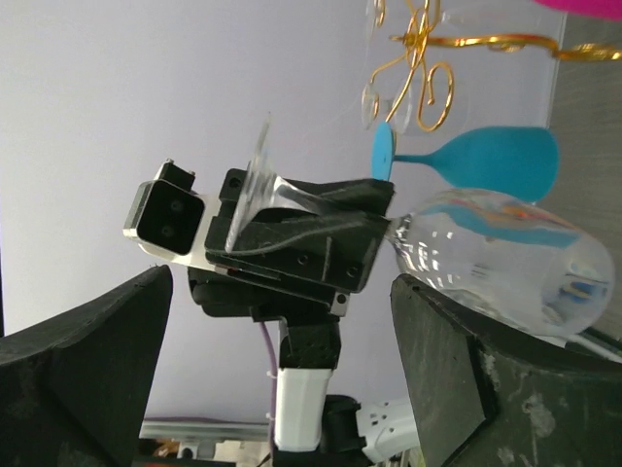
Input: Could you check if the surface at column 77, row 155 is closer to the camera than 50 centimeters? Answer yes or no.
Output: No
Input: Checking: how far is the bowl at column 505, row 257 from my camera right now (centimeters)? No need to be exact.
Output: ~20 centimeters
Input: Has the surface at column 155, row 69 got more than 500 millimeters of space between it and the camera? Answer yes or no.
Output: Yes
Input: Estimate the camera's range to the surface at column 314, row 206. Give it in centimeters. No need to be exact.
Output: ~22 centimeters
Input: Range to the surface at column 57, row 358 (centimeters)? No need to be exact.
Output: ~7 centimeters
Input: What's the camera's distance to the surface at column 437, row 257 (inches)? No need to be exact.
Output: ~8 inches
